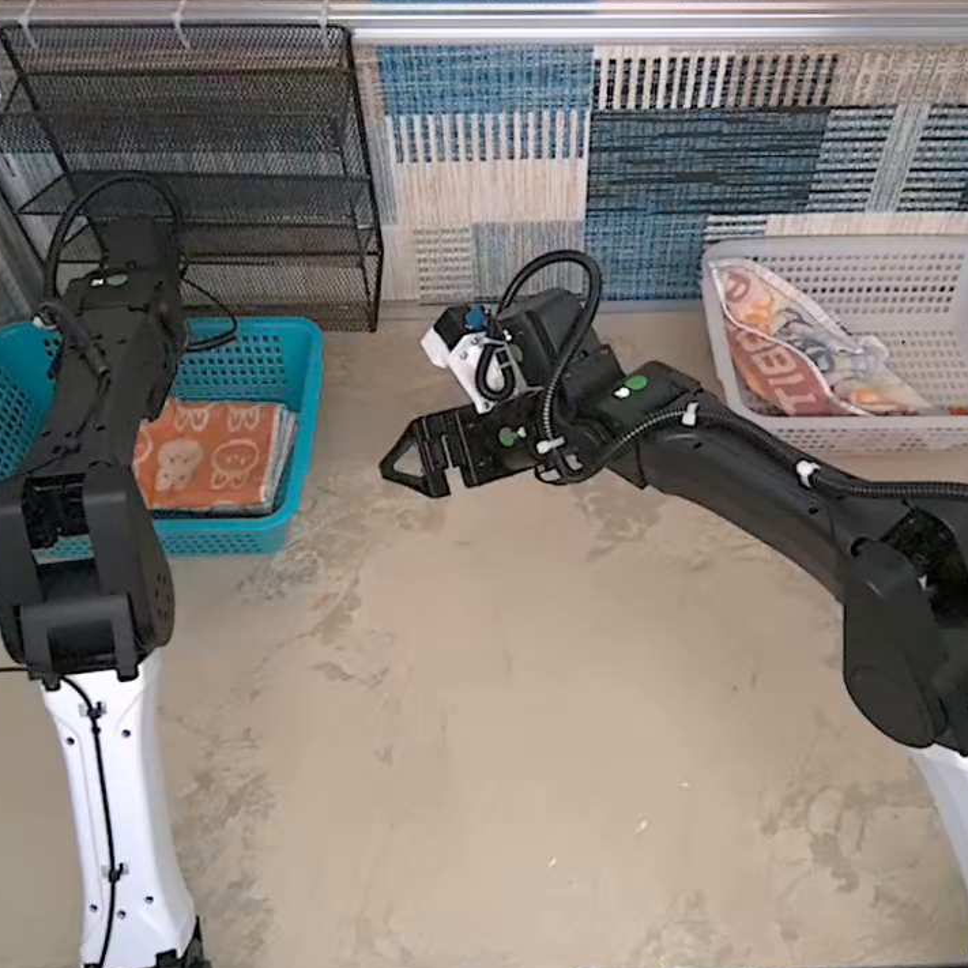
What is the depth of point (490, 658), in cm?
95.1
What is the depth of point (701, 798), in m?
0.87
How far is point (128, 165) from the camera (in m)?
1.11
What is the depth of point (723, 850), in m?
0.84
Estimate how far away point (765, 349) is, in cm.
112.1
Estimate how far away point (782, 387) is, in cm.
108.3
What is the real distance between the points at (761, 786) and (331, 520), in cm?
47.6
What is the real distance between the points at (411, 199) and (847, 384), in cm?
51.8
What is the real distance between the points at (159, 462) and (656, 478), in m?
0.58
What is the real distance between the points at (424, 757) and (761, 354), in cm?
54.7
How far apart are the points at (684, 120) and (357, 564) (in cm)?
56.8
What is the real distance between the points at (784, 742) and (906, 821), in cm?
11.2
